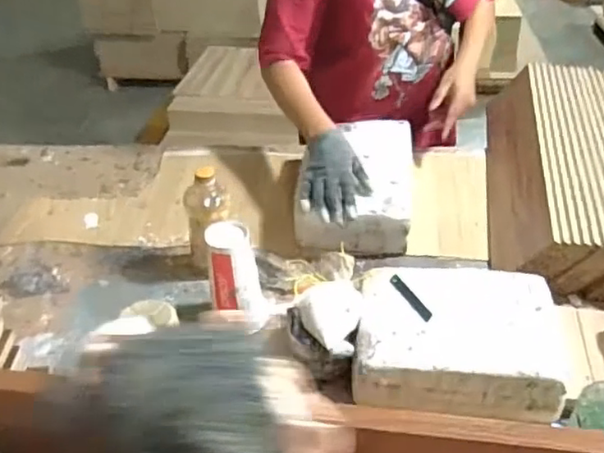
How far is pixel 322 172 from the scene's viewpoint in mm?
1014

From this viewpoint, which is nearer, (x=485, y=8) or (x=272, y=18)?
(x=272, y=18)

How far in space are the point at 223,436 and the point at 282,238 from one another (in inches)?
37.50

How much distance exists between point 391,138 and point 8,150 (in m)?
0.81

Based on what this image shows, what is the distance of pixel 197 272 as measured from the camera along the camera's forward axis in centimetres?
102.1

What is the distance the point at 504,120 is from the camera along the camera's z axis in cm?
127.1

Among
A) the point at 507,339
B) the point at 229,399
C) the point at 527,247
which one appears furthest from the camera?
the point at 527,247

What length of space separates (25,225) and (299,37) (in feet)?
2.04

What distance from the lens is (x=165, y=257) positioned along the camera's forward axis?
3.513 feet

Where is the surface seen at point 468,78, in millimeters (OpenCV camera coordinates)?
(328, -293, 1205)

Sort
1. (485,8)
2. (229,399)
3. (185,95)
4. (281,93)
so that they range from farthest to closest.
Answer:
(185,95)
(485,8)
(281,93)
(229,399)

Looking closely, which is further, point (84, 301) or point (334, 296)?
point (84, 301)

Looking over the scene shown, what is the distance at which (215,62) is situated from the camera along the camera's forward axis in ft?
8.47

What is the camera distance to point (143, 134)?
2721 mm

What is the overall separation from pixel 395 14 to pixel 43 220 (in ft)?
2.50

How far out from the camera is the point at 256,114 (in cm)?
227.7

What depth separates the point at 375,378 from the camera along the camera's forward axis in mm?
762

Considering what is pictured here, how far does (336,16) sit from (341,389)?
2.319 feet

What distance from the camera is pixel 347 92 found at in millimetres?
1256

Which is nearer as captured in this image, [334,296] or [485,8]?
[334,296]

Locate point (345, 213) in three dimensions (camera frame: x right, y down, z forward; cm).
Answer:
(7.2, -2.1, 100.4)

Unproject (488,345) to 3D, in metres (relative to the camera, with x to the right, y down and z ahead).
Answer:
(0.237, 0.150, 0.773)

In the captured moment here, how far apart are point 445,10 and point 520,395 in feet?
2.56
